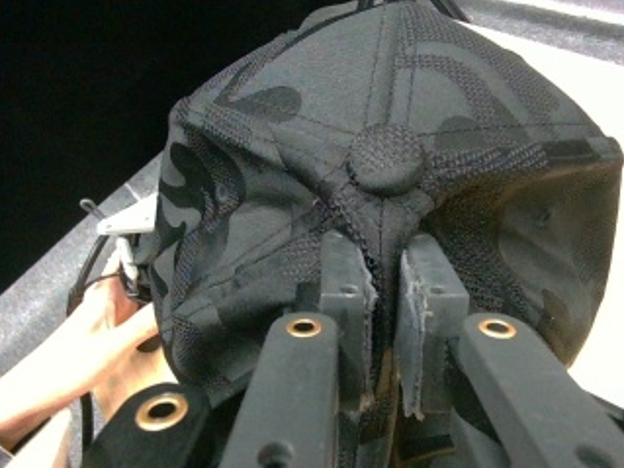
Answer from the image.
Work out how far the button seen at (386,155) is from pixel (339,181). Reply in plain English. If something is missing from the image, reply "none". The straight-line distance between the button seen at (386,155) and pixel (339,181) is 1.2 centimeters.
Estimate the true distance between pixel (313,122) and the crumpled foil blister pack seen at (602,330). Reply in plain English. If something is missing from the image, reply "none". none
